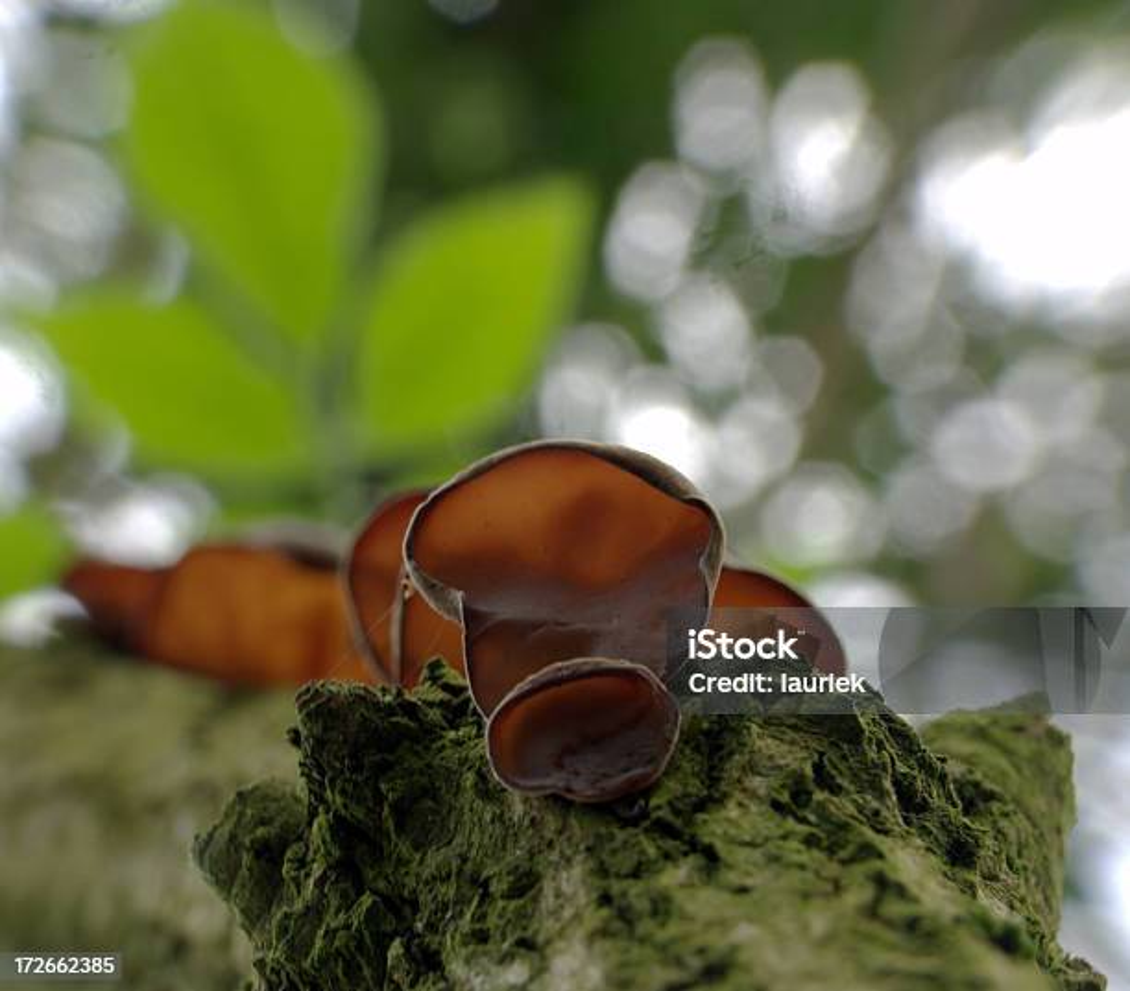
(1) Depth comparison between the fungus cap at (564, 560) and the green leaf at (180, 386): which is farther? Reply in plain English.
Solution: It would be the green leaf.
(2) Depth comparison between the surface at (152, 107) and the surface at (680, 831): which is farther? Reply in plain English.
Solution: It would be the surface at (152, 107).
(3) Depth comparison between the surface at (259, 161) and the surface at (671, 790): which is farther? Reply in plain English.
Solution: It would be the surface at (259, 161).
